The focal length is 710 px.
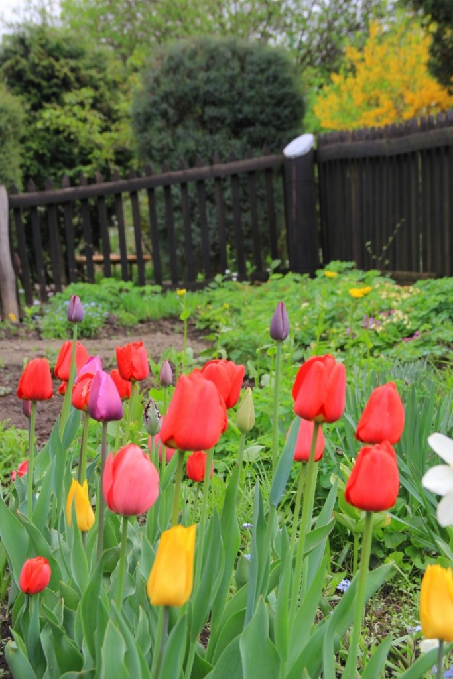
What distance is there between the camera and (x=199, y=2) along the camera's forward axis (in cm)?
1595

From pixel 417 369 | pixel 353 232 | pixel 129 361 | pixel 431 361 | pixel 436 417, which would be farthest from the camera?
pixel 353 232

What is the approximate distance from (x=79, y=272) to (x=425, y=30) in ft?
23.5

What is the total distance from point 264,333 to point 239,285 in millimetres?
3756

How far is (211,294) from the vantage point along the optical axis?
20.7 feet

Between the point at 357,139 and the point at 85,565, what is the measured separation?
21.6 feet

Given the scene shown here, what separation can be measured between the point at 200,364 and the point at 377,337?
3.48ft

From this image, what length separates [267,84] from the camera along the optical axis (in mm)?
8789

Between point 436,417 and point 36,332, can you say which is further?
point 36,332

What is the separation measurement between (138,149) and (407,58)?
5770 millimetres

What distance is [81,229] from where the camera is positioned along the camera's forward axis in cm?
1071

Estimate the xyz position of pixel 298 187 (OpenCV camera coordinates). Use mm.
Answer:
(772, -1626, 7633)

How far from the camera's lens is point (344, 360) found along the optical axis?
3410mm

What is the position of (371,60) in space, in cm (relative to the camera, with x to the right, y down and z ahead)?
(249, -477, 1223)

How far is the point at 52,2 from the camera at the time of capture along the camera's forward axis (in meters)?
17.1

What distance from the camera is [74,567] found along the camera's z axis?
1.24 metres

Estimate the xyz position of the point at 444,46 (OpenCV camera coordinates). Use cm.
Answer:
(333, -447, 1089)

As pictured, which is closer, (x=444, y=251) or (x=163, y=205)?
(x=444, y=251)

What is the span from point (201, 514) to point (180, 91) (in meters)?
8.28

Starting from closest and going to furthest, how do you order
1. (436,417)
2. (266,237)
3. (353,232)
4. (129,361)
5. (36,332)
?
1. (129,361)
2. (436,417)
3. (36,332)
4. (353,232)
5. (266,237)

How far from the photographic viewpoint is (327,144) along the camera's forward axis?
757 cm

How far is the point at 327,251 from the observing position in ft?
26.0

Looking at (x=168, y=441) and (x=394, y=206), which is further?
(x=394, y=206)
